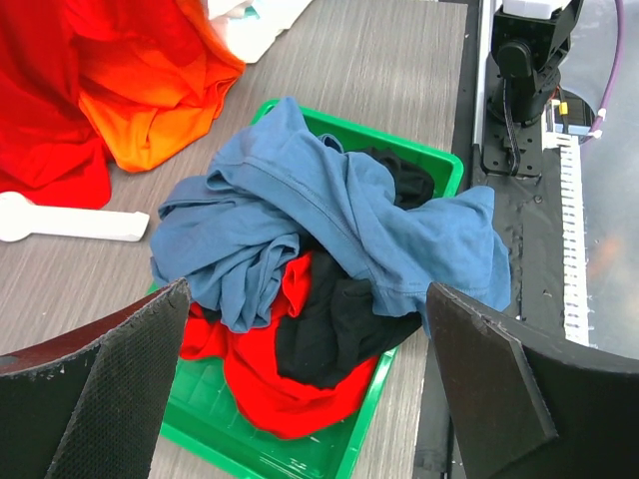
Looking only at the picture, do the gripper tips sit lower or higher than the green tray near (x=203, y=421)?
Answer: higher
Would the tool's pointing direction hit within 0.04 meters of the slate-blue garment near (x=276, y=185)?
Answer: nope
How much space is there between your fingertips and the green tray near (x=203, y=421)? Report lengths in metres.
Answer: about 0.316 meters
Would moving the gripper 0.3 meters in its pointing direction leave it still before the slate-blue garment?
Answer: nope
